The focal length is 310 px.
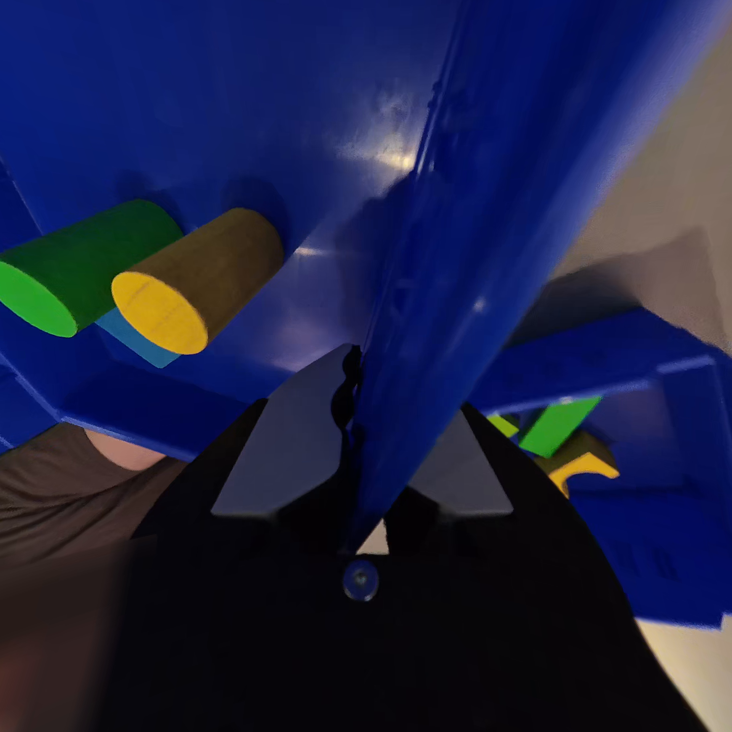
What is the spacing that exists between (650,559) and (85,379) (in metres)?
0.447

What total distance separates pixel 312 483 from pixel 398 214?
9.9 centimetres

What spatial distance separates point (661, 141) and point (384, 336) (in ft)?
0.714

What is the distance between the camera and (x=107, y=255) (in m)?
0.112

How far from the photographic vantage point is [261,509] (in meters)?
0.065

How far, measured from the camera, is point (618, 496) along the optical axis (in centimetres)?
29.6

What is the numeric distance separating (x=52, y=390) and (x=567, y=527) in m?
0.268

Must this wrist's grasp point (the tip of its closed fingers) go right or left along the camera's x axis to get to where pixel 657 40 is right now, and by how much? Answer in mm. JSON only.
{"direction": "right", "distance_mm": 28}

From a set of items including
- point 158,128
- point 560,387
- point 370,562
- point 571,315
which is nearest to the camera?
point 370,562

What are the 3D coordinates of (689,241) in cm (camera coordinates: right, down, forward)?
(20.2, -7.7, 19.2)

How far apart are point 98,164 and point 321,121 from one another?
3.99 inches

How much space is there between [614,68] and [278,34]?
10.2cm

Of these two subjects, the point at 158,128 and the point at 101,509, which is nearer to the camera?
the point at 158,128

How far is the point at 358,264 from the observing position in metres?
0.133

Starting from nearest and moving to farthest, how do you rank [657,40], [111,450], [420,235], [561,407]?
[657,40] → [420,235] → [561,407] → [111,450]

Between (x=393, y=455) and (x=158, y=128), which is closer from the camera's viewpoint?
(x=393, y=455)

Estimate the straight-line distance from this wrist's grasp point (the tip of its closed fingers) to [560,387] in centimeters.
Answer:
11.7

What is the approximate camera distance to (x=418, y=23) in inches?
3.23

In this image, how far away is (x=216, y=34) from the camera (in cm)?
9.2

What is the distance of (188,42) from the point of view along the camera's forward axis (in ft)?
0.310

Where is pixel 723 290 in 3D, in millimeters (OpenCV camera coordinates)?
(229, -48, 197)

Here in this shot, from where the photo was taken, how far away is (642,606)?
9.15 inches

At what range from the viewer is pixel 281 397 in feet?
0.318

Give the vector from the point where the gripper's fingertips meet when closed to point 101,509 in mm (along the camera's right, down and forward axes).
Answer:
(-333, 189, 244)

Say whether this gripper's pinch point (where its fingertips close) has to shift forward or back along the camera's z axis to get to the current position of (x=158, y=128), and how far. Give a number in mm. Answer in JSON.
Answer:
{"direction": "back", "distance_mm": 32}

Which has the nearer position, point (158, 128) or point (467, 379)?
point (467, 379)

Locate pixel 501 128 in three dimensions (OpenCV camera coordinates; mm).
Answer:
(18, -32, 41)
